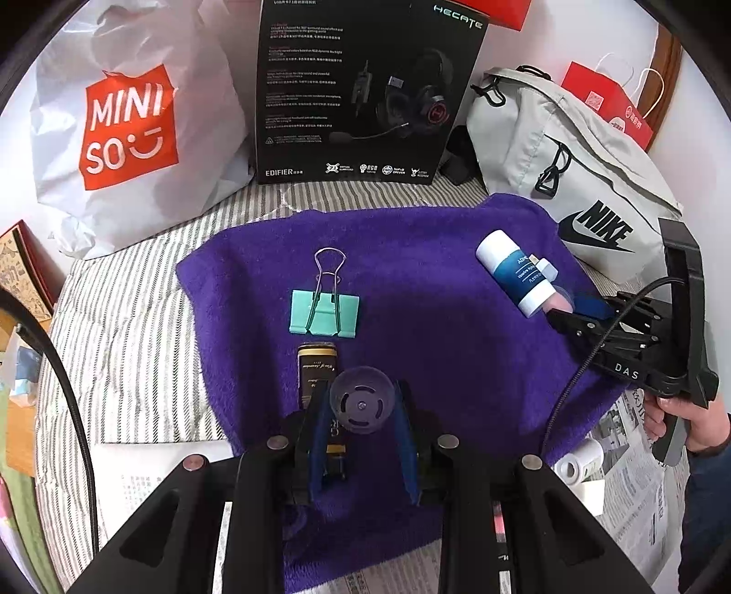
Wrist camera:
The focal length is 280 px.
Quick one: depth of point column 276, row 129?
Roughly 21.6 centimeters from the viewpoint.
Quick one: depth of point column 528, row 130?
Roughly 21.6 centimeters from the viewpoint.
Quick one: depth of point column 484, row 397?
Roughly 17.0 centimeters from the viewpoint.
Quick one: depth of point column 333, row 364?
Roughly 15.7 centimeters from the viewpoint.
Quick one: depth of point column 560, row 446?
Roughly 12.5 centimeters from the viewpoint.
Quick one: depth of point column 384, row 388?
Roughly 12.7 centimeters from the viewpoint.
